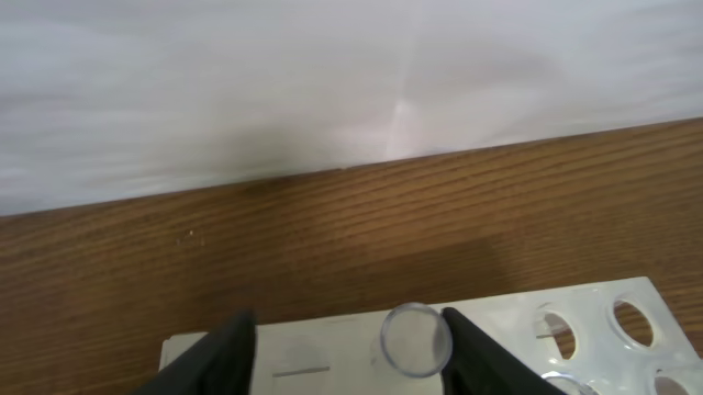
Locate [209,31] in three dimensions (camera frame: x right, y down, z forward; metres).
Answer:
(-0.066, -0.083, 0.174)

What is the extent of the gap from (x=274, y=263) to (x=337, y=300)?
0.048 m

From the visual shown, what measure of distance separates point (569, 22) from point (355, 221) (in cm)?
18.2

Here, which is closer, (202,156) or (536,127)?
(202,156)

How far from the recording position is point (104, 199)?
25.6 centimetres

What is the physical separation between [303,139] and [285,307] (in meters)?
0.111

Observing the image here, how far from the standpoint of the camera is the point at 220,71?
0.193 meters

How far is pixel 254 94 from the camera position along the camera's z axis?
0.210m

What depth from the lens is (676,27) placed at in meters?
0.236

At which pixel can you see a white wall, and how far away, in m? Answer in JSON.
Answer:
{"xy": [331, 77], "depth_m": 0.210}

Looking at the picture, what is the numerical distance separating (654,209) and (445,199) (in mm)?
158

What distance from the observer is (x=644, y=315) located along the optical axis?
0.423 feet

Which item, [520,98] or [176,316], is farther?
[520,98]

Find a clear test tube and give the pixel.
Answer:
[416,339]

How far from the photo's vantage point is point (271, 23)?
0.583ft

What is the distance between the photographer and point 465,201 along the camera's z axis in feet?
0.869

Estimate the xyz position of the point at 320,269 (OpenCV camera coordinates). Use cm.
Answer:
(-1.5, 4.6, 23.1)

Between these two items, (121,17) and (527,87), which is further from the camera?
(527,87)

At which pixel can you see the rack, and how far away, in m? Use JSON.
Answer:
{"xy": [571, 330], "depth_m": 0.125}

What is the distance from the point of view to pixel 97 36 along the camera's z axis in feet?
0.545
